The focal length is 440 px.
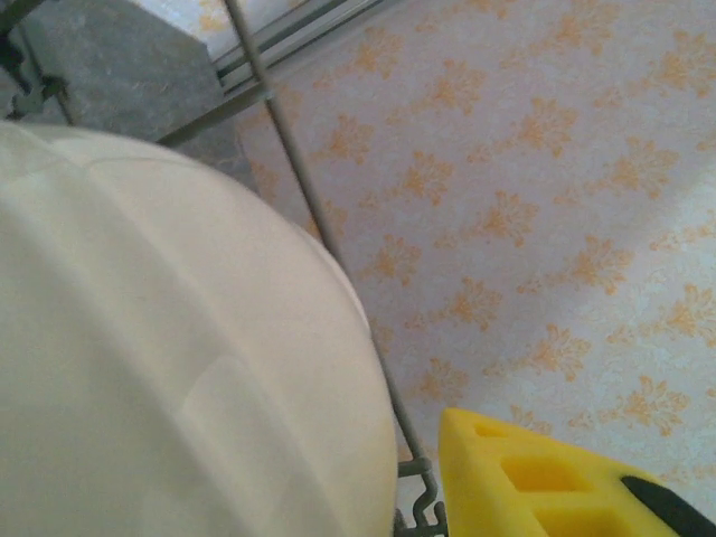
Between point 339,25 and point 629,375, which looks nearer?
point 629,375

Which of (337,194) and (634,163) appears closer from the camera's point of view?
(634,163)

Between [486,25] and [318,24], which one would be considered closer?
[486,25]

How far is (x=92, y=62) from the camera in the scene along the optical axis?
30.0cm

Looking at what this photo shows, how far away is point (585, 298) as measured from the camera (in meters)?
0.422

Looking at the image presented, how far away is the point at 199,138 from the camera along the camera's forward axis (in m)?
0.386

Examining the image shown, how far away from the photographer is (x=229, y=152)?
0.427 m

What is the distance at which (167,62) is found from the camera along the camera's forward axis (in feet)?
1.254

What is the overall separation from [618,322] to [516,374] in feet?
0.357

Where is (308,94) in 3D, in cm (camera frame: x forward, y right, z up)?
(49.0, -6.1, 19.1)

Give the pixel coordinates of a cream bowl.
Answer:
(168,358)

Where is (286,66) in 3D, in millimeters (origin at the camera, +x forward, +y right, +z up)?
(487, -85, 222)

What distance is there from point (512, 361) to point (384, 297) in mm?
151

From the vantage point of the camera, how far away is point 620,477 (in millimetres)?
64

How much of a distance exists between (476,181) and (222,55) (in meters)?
0.311

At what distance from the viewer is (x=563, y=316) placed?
430 mm

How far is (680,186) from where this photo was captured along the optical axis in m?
0.387

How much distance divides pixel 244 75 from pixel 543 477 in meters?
0.513
